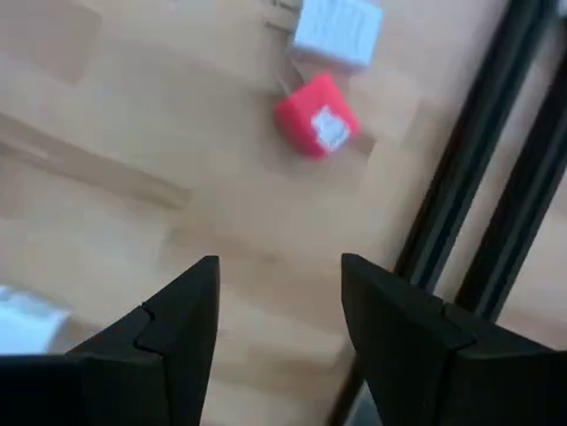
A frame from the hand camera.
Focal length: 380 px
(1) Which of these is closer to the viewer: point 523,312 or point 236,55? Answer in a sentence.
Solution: Between point 236,55 and point 523,312, the nearer to the camera turns out to be point 236,55.
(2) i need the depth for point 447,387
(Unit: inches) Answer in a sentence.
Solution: The photo places point 447,387 at a depth of 2.4 inches.
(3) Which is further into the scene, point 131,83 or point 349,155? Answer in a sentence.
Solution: Looking at point 131,83 and point 349,155, the one further back is point 349,155.
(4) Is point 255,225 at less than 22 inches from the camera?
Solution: yes
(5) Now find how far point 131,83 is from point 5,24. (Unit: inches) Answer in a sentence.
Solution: The distance from point 5,24 to point 131,83 is 2.9 inches.
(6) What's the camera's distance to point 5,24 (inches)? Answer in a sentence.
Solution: In this image, the depth of point 5,24 is roughly 7.8 inches.
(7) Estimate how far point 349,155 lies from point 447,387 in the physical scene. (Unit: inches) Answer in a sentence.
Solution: The real-world distance between point 447,387 and point 349,155 is approximately 8.1 inches.
